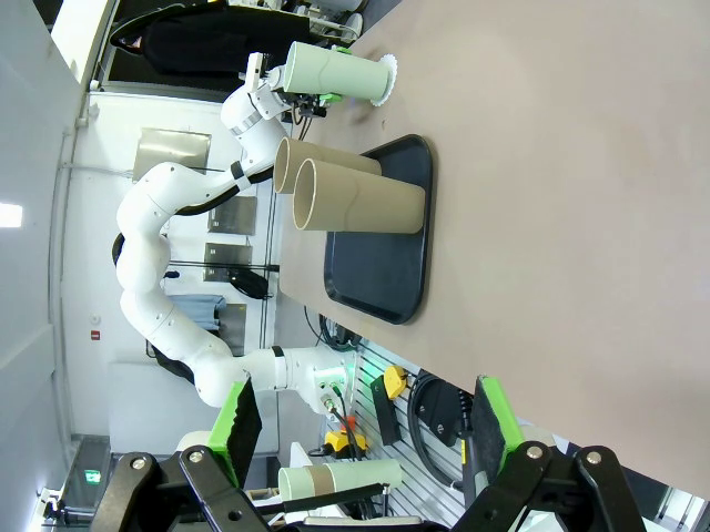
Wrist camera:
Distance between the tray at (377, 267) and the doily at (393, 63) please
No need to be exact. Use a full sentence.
A straight line from the tray at (377, 267) to the doily at (393, 63) would be 347 mm long.
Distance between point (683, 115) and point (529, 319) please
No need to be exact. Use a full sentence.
A straight line from point (683, 115) to point (529, 319) would be 230 mm long.
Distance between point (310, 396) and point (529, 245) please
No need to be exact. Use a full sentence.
A straight line from point (310, 396) to point (529, 245) would be 794 mm long.
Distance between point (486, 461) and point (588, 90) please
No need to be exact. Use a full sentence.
A straight line from point (486, 461) to point (588, 90) would be 329 mm long.
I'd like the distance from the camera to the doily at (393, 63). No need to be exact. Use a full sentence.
In camera coordinates, the doily at (393, 63) has a depth of 613 mm.
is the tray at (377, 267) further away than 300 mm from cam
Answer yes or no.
Yes
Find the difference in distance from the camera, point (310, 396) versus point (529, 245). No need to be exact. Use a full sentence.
Seen from the camera, point (310, 396) lies further off than point (529, 245) by about 655 mm.
